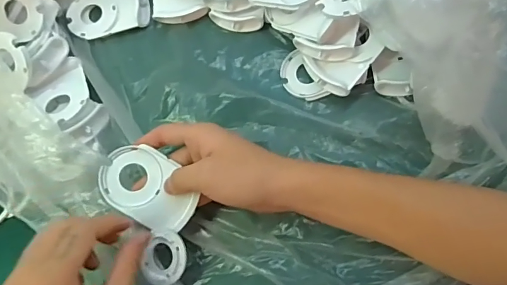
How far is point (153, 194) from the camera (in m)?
0.337
